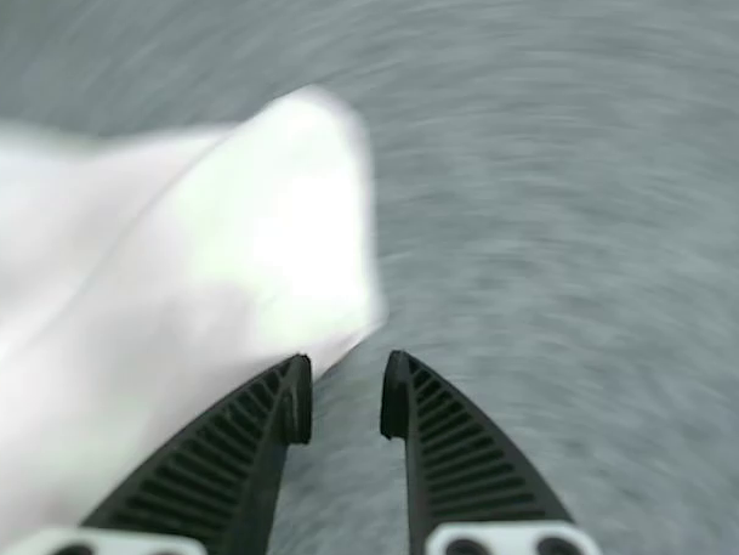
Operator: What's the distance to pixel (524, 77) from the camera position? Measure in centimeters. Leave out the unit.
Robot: 22.9
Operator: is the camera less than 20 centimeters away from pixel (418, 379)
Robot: yes
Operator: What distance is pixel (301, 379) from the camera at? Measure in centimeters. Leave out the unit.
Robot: 12.4
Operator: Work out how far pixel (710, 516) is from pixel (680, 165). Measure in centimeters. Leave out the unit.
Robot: 12.1
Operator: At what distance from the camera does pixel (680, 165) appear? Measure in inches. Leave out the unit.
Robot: 8.2
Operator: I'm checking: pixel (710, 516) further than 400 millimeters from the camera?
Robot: no
